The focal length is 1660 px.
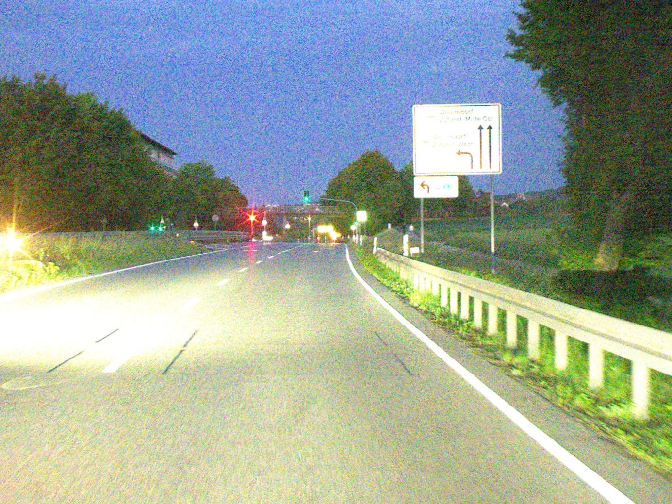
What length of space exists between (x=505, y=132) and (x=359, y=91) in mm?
4371

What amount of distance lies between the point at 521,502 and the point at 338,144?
39.1m

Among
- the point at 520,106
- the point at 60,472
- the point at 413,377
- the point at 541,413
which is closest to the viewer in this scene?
the point at 60,472

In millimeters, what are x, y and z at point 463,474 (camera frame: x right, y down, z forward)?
(770, 1338, 10084)

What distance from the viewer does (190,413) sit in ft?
42.6

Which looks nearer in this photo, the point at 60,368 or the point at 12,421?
the point at 12,421

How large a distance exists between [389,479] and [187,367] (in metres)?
7.34

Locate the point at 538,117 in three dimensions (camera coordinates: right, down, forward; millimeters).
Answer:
(5792, -3836, 47769)

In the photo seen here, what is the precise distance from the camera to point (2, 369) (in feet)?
53.5

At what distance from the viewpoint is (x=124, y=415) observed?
42.1ft

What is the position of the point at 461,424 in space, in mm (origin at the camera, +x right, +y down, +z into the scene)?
(935, 1279, 12440)

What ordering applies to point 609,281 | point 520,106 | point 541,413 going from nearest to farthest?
point 541,413 → point 609,281 → point 520,106

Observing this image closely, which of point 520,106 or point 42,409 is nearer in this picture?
point 42,409

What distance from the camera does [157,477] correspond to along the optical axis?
32.1 ft

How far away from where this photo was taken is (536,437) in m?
11.8

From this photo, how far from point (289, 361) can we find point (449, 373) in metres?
1.93

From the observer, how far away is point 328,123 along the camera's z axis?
48035 mm

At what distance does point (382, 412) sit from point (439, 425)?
868mm

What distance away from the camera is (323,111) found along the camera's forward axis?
4817 cm

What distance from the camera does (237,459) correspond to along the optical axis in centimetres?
1051

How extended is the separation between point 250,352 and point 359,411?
569cm

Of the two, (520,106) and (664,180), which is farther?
(520,106)

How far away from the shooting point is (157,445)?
11.1 meters
